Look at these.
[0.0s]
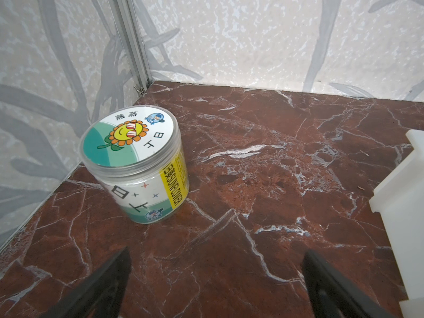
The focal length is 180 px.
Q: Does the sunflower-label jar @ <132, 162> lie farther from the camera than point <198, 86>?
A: No.
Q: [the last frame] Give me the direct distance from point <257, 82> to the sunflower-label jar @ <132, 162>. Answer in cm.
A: About 36.4 centimetres.
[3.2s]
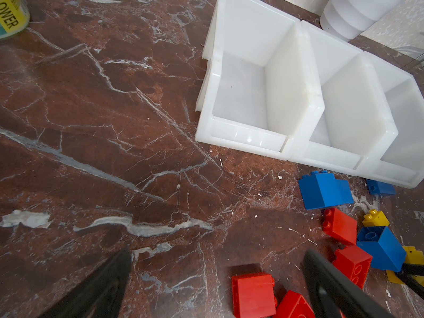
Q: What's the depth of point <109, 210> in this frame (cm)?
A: About 17.2 centimetres.
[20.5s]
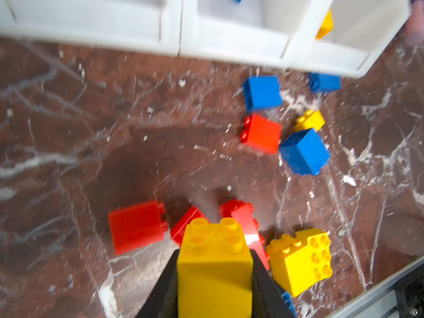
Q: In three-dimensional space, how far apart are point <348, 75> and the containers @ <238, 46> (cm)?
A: About 16.1 centimetres.
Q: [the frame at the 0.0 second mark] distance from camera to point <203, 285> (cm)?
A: About 15.7 centimetres.
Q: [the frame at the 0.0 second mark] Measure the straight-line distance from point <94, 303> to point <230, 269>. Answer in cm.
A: About 12.0 centimetres.
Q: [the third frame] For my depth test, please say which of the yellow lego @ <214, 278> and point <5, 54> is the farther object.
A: Point <5, 54>.
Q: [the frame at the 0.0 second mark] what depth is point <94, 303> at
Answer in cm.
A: About 7.1 centimetres.
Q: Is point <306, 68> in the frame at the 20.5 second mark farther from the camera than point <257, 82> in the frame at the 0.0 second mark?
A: No.
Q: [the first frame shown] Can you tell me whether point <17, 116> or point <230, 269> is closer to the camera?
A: Point <230, 269>.
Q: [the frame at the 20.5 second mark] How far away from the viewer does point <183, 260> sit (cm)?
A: About 7.7 centimetres.
